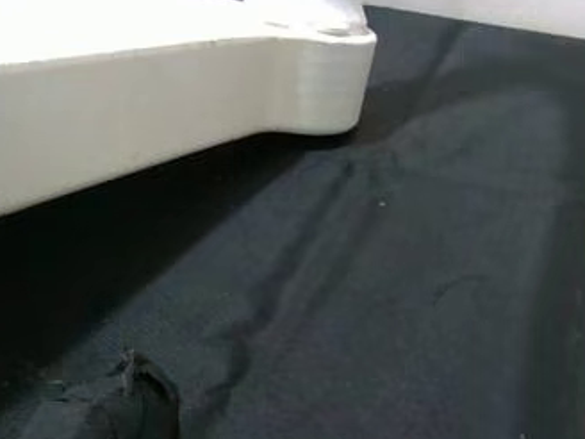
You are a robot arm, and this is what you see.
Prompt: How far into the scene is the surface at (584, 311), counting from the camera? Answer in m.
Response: 0.247 m

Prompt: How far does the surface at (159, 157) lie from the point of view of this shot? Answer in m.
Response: 0.255 m

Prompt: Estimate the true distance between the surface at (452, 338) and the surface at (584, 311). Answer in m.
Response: 0.053 m

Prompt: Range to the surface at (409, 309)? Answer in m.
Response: 0.246 m

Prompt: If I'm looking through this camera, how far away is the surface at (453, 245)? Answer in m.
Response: 0.280 m

